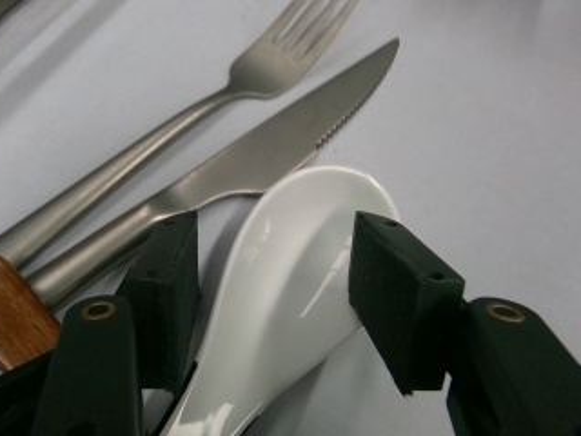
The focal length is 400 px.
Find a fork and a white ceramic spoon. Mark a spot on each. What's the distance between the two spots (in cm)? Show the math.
Fork: at (280, 57), depth ≈ 15.2 cm
White ceramic spoon: at (282, 318), depth ≈ 9.4 cm
Gap across the image ≈ 8.6 cm
Depth gap = 15.2 - 9.4 = 5.8 cm
Total distance = √(gap across the image² + depth gap²) = √(8.6² + 5.8²) = 10.4 cm
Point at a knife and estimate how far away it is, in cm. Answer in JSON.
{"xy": [275, 149], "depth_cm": 13.2}
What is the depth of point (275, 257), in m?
0.099
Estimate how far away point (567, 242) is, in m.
0.134
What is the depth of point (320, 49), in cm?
15.6
